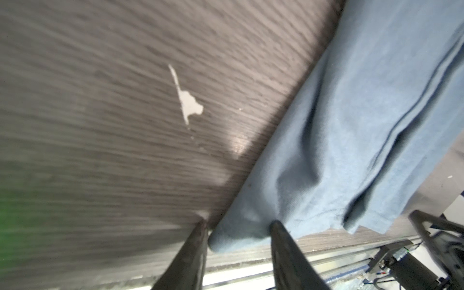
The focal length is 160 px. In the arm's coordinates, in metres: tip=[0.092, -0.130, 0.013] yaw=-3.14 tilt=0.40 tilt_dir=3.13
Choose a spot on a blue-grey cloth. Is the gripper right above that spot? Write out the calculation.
Blue-grey cloth: pixel (371, 124)
Where the gripper would land: (235, 233)
Gap right in the image ≈ 0.085 m
Gap up in the image ≈ 0.052 m
Image right, in the arm's axes = (cos(yaw), sin(yaw)) = (cos(-3.14), sin(-3.14)) = (-1.000, -0.002)
Image up, in the arm's axes = (-sin(yaw), cos(yaw)) = (0.002, -1.000)
Move = gap right × image right + gap up × image up = 0.085 × (-1.000, -0.002) + 0.052 × (0.002, -1.000) = (-0.085, -0.052) m
Target = tip + move = (0.092, -0.130) + (-0.085, -0.052) = (0.007, -0.182) m
Distance to move = √((-0.085)² + (-0.052)²) = 0.100 m
Lined up (within 0.02 m)? 0.100 ≥ 0.02, so no
